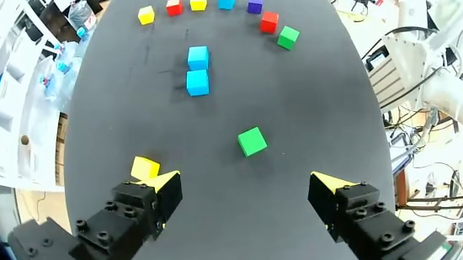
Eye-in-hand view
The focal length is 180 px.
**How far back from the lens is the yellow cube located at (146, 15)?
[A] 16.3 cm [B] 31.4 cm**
[B] 31.4 cm

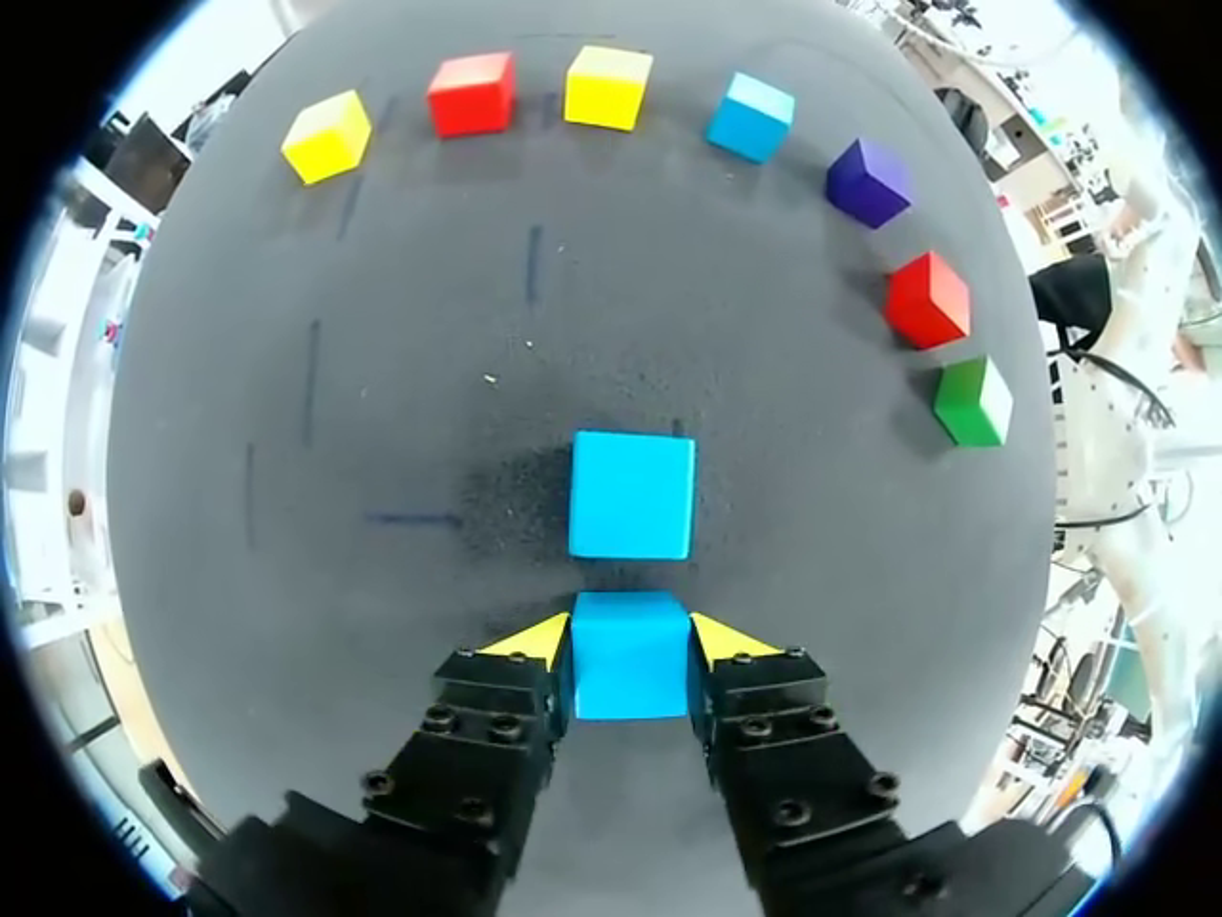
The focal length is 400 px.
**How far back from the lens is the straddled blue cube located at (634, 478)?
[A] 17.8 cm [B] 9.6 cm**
[B] 9.6 cm

